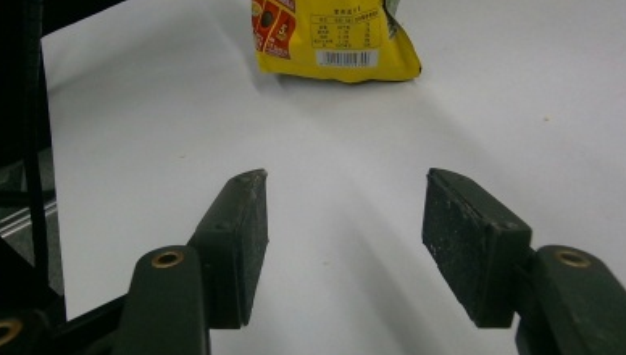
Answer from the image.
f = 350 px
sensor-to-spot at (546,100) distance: 0.180 m
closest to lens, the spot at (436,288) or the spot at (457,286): the spot at (457,286)
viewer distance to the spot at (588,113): 0.170 m
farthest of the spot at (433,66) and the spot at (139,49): the spot at (139,49)
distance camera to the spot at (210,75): 0.252 m
